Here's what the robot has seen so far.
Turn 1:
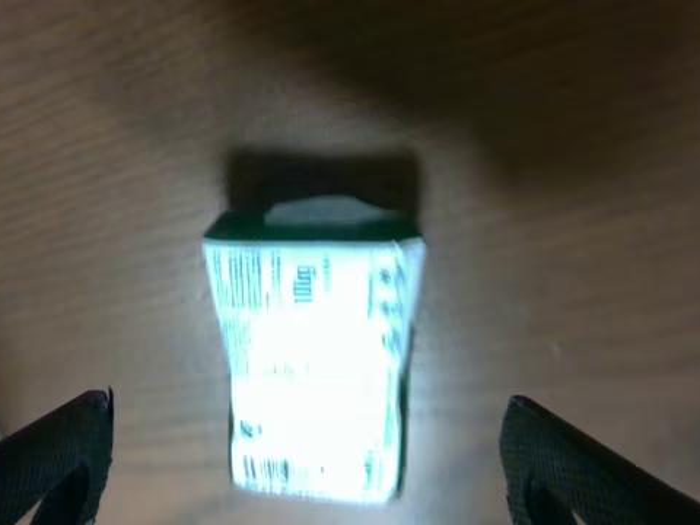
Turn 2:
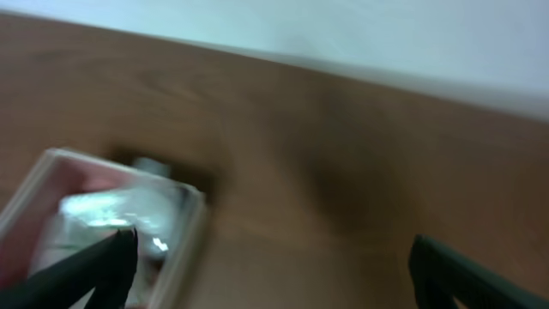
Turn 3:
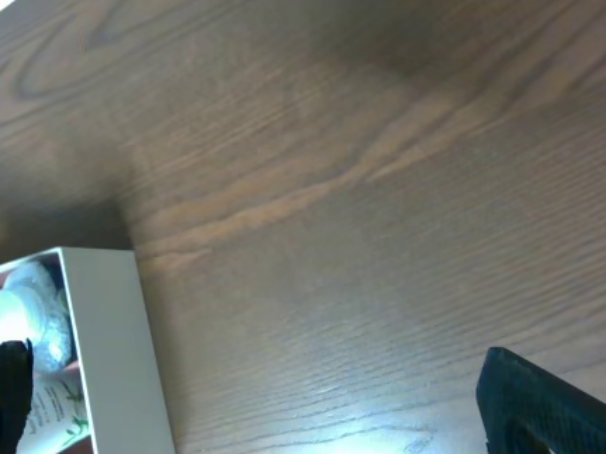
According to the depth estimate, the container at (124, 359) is 34.4 cm from the camera.
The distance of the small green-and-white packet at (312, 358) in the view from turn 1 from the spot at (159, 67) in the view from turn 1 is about 8.8 cm.
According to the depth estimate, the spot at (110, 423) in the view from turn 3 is 31.1 cm from the camera.
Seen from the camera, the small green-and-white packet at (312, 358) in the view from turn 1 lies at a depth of 12.3 cm.
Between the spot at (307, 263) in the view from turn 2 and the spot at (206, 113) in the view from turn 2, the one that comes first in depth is the spot at (307, 263) in the view from turn 2.
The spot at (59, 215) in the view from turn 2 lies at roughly 36.5 cm from the camera.
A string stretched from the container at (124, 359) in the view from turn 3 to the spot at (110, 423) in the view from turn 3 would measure 4.9 cm.
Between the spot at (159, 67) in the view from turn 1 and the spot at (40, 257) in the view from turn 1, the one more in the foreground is the spot at (159, 67) in the view from turn 1.
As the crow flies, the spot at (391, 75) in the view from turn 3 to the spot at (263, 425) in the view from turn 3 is 28.5 cm.
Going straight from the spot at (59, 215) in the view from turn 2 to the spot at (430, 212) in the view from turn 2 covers 53.1 cm.
